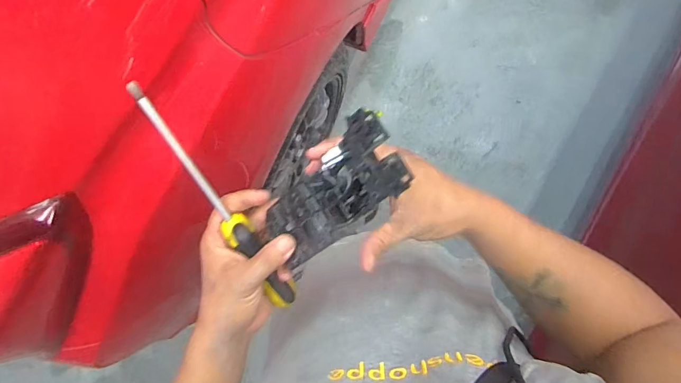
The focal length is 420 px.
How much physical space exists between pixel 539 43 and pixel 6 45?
152.0 centimetres

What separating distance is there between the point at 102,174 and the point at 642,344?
0.61 m

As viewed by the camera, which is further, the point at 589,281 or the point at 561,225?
the point at 561,225

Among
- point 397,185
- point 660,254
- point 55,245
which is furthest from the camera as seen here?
point 660,254

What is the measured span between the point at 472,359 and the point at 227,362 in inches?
9.12

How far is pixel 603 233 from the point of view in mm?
1049

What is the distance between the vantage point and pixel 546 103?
58.88 inches

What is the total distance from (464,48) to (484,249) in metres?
1.28

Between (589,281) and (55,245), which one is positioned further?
(55,245)

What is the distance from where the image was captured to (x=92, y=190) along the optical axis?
0.53 metres

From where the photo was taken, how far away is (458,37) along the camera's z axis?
1.52m

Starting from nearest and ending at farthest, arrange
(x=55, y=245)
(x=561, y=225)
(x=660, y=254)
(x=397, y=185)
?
(x=397, y=185) → (x=55, y=245) → (x=660, y=254) → (x=561, y=225)

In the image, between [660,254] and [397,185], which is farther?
[660,254]

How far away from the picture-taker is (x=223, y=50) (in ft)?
1.78

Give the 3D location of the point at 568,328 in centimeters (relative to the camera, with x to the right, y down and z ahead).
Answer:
(22.3, 13.4, 41.0)

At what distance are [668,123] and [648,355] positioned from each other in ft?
3.56

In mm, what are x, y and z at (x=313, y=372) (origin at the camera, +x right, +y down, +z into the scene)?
(-22, 151, 351)

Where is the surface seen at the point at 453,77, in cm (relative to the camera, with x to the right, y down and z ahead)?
(40.5, -40.9, 150.3)

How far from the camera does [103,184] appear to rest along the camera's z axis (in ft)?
1.77

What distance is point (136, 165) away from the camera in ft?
1.86

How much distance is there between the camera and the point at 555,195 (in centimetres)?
144.9

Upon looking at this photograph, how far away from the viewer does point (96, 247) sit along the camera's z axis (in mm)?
541

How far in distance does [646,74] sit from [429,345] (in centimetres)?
159.3
